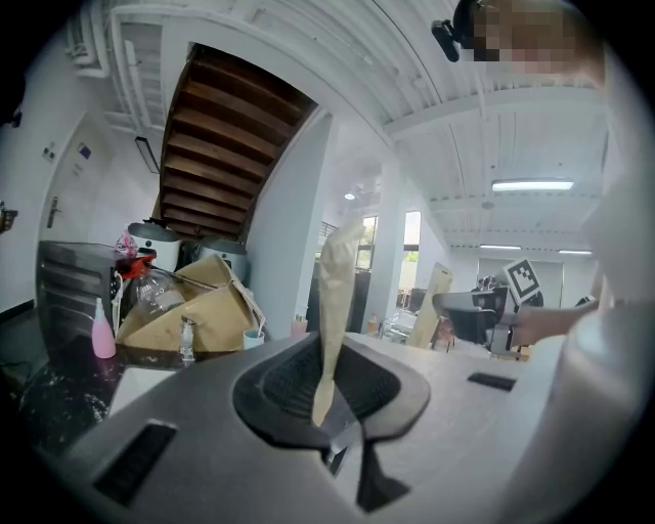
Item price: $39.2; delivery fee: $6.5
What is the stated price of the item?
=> $39.2
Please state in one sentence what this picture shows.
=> A gripper with dark pads holds a slender, pale wrapped item upright in a white-walled indoor space, with a cardboard box and a staircase behind it.
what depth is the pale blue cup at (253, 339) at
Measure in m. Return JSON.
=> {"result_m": 0.51}
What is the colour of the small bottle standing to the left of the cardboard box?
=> The bottle is pink.
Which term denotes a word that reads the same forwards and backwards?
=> A palindrome
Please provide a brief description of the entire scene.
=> The wide-angle view shows a bright interior with white walls, a white beamed ceiling and a staircase overhead. In the foreground, a gripper holds a thin, pale wrapped item, while an open cardboard box, bottles and two rounded kitchen appliances stand to the left. On the right, a person with a blurred face is partly visible, with ceiling lights and furniture farther back.
